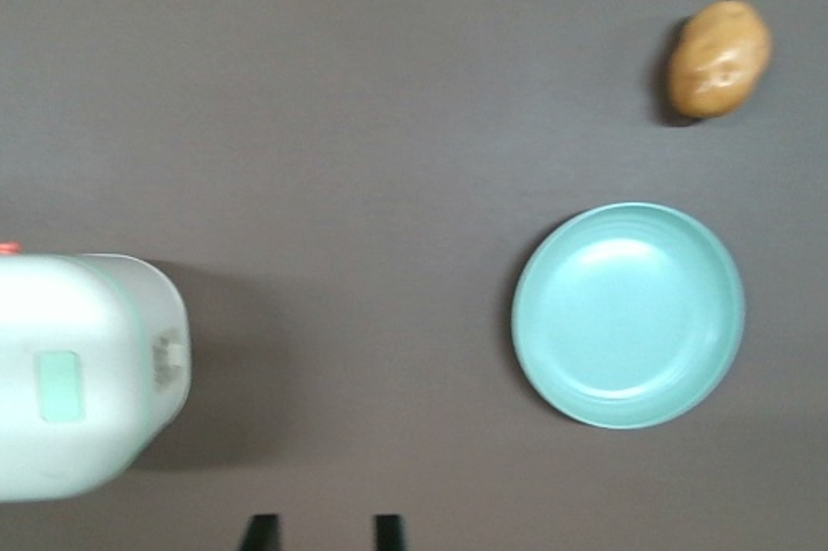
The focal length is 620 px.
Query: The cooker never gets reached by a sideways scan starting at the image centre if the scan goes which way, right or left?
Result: right
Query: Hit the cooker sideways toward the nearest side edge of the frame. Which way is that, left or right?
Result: left
